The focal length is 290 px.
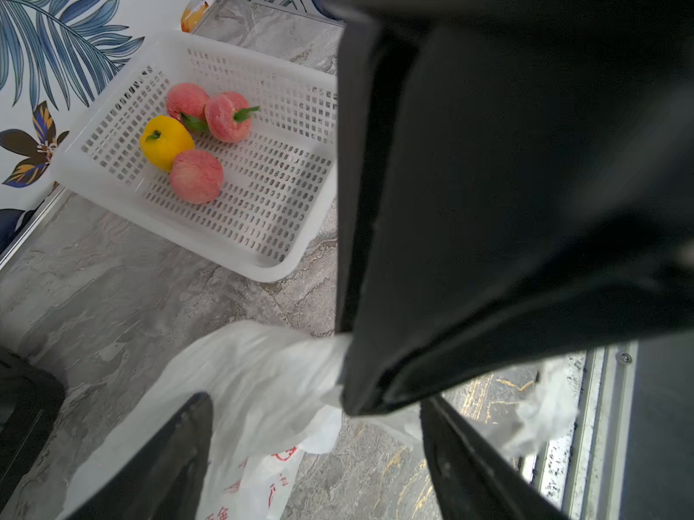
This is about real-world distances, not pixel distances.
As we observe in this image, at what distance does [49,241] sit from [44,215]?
0.048m

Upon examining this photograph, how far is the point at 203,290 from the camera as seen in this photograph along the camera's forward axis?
1.268 feet

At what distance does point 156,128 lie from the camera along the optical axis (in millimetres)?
385

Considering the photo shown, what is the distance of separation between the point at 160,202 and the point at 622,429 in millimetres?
639

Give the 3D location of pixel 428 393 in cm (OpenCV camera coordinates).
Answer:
(1.9, 3.0, 7.5)

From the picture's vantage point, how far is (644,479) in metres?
0.341

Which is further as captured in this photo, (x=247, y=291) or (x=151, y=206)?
(x=151, y=206)

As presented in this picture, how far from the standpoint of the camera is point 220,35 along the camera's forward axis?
0.538 meters

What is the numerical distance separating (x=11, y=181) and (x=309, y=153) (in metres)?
0.442

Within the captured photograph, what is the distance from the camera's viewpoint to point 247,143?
0.462 m

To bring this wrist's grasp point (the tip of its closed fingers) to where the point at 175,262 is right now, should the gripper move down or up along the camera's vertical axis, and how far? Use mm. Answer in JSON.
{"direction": "up", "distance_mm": 42}

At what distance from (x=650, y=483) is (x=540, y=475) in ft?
0.339

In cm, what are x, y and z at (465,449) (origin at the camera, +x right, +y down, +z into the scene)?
(2.8, 4.2, 7.5)

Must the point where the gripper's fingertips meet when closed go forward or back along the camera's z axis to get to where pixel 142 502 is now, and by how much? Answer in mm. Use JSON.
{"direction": "back", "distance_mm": 37}

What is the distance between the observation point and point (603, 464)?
34.4cm

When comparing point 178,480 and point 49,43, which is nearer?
point 178,480

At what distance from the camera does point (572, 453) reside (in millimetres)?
347

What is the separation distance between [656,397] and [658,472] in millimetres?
69

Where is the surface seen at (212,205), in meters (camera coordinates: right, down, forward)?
(-0.207, -0.080, 0.425)

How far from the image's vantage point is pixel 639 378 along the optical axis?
0.371m

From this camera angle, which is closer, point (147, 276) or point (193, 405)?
point (193, 405)

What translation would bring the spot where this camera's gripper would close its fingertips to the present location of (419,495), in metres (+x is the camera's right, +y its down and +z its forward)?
(0.084, 0.186, 0.232)

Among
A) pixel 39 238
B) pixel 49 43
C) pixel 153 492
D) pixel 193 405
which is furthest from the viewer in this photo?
pixel 39 238

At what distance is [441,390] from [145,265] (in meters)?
0.449

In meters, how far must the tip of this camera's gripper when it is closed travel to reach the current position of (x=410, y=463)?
0.299

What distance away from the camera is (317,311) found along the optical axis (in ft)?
1.254

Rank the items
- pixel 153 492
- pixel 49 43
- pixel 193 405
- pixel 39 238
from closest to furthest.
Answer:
pixel 153 492, pixel 193 405, pixel 49 43, pixel 39 238
